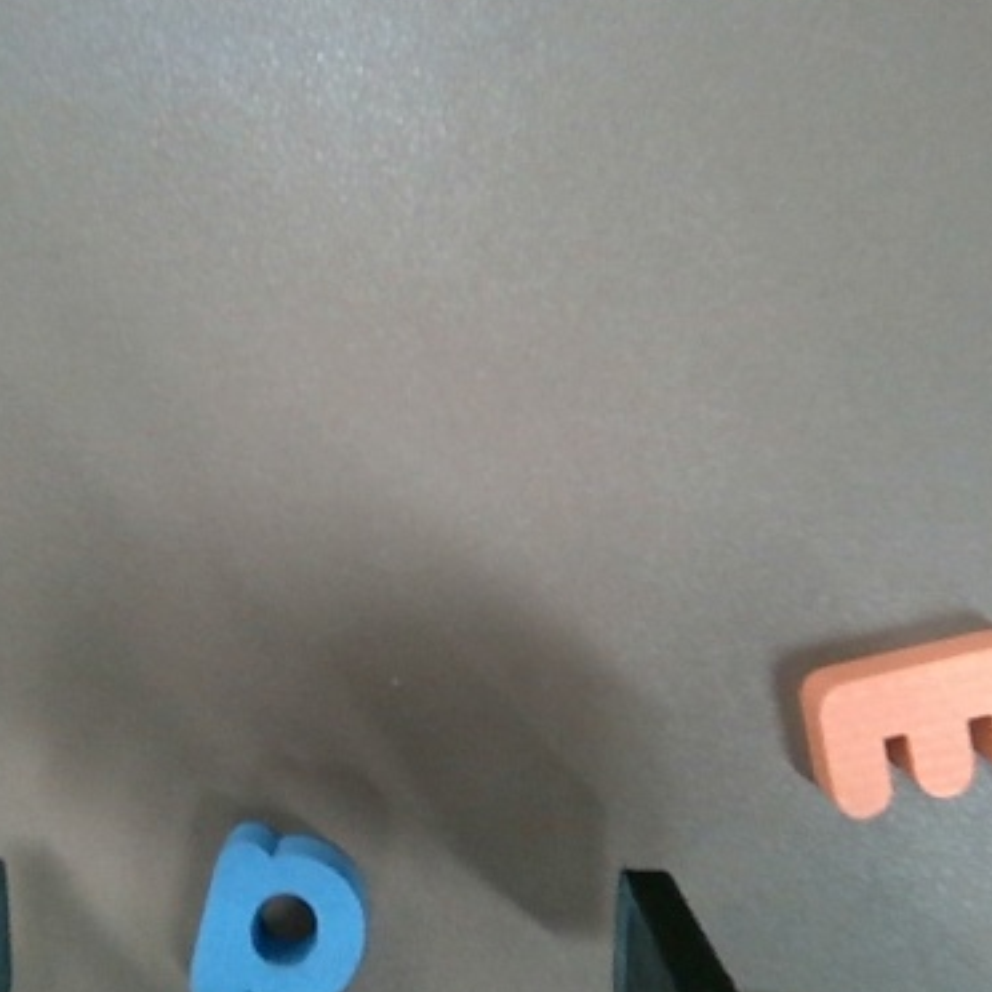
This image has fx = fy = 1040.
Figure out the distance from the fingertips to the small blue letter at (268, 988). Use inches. 0.6 in
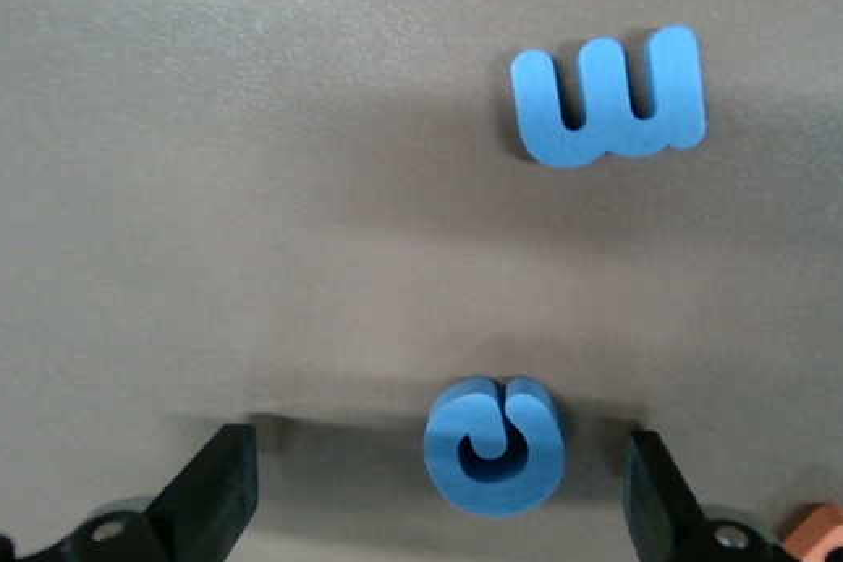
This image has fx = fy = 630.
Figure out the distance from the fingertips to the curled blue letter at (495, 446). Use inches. 1.2 in
